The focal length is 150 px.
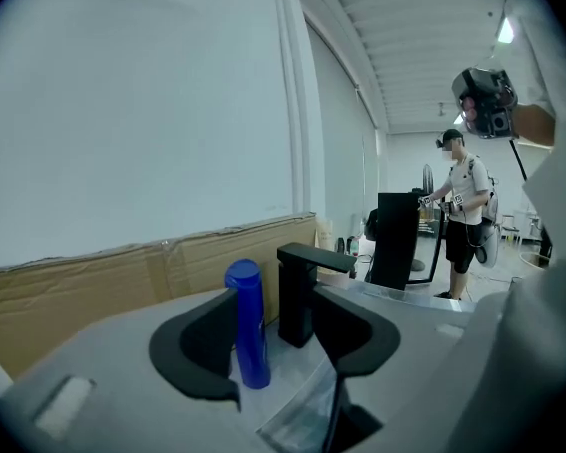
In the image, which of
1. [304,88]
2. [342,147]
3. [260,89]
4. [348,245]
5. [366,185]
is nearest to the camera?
[260,89]

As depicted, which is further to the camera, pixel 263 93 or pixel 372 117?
pixel 372 117

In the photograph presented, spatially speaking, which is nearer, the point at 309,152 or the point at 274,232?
the point at 274,232

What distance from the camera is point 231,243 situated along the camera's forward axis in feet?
0.67

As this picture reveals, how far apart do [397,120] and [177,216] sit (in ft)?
16.40

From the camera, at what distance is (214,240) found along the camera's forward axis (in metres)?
0.18

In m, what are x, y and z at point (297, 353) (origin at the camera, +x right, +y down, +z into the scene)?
(0.028, 0.220, 0.221)

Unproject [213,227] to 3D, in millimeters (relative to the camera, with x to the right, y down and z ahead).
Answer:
(-109, 2, 222)

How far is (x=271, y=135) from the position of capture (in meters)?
0.29

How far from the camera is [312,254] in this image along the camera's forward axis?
0.20 meters

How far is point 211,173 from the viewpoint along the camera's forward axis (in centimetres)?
20.9

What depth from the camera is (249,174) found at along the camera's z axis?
0.27 m

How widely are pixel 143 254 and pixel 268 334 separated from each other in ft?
0.83

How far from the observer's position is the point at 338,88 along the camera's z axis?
1096 mm

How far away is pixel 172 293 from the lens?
14.5cm

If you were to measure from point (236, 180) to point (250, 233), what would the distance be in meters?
0.10

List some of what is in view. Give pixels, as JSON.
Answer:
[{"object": "tall blue plastic bottle", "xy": [248, 322]}]

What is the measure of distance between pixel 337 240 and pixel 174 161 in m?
1.22
